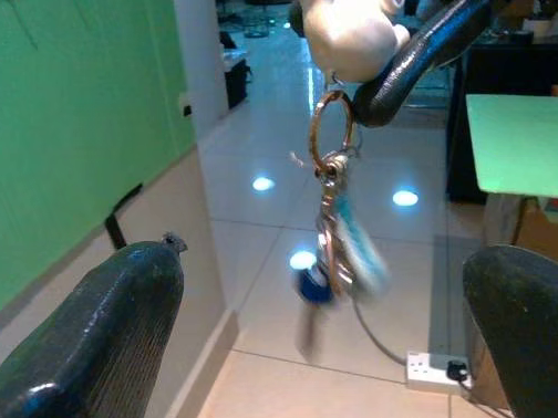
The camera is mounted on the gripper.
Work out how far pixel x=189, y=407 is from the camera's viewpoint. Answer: The depth is 96.6 centimeters.
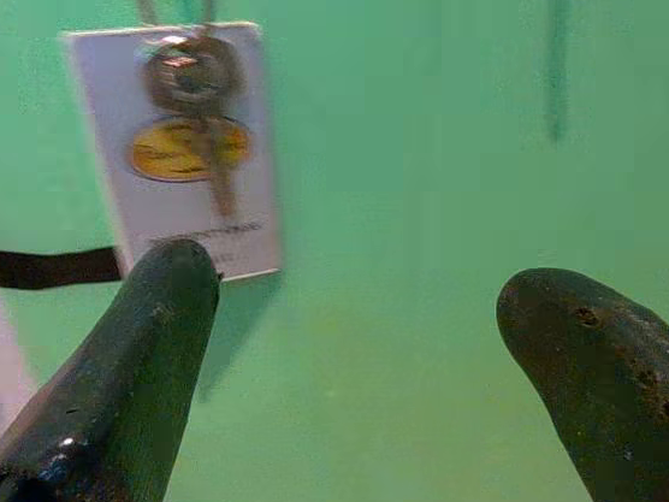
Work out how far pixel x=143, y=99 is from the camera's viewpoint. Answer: The depth is 16.0 centimeters.
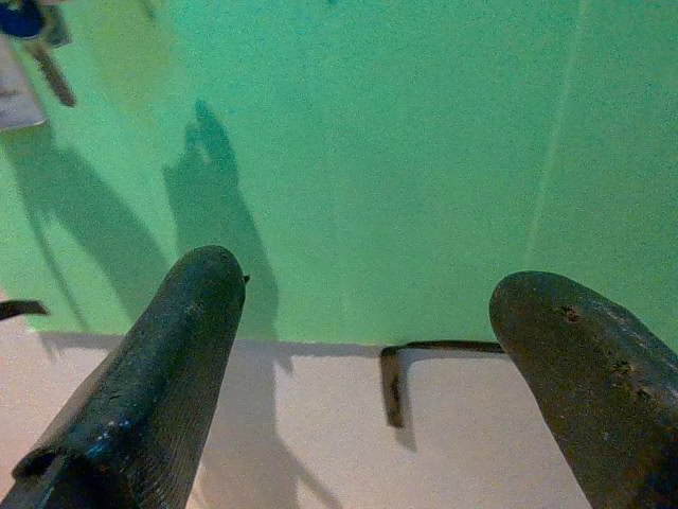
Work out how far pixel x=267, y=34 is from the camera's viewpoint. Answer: The depth is 21.4 centimeters.
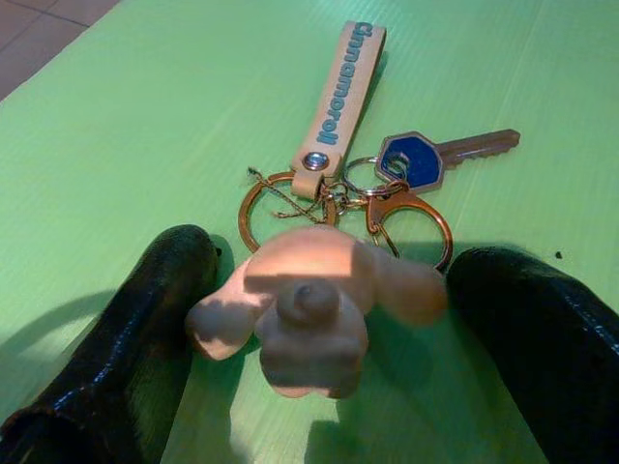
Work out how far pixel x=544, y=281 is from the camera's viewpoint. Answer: The depth is 7.8 centimeters.
